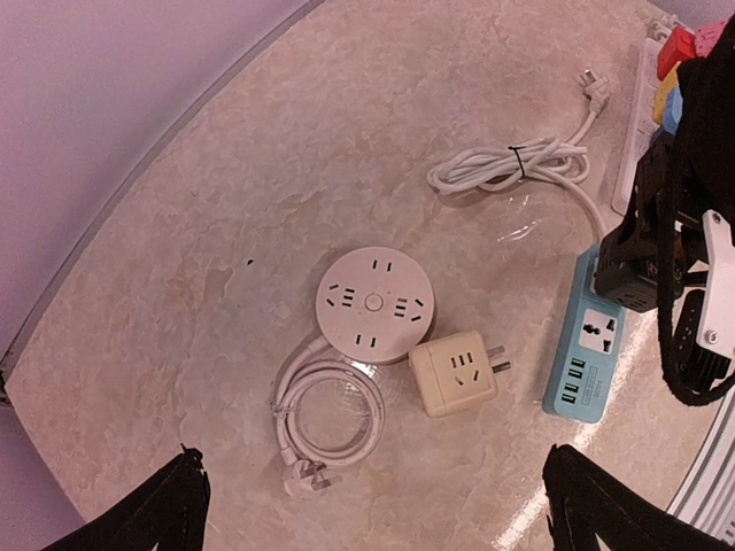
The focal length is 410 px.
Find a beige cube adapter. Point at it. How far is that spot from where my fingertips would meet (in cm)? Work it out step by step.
Where the fingertips would meet: pixel (373, 477), depth ≈ 9.4 cm
Beige cube adapter: pixel (453, 370), depth ≈ 29.0 cm
Ahead = object depth - fingertip depth = 29.0 - 9.4 = 19.6 cm
Right of the fingertips ≈ 6.1 cm
Down from the fingertips ≈ 1.8 cm
Total distance = √(ahead² + right² + down²) = √(19.6² + 6.1² + 1.8²) = 20.6 cm
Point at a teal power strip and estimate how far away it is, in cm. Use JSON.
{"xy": [588, 350], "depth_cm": 30.7}
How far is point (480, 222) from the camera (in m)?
0.382
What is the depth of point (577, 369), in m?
0.304
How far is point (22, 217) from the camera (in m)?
0.356
